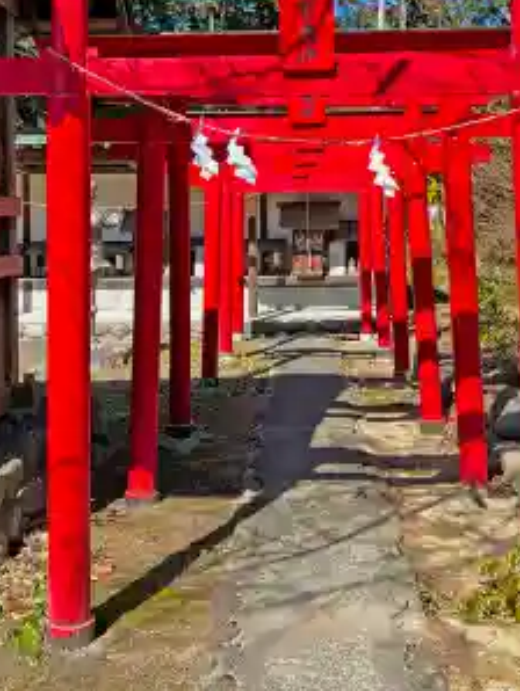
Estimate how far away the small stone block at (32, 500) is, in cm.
641.4
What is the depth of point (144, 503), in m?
6.840
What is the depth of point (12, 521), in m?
5.920
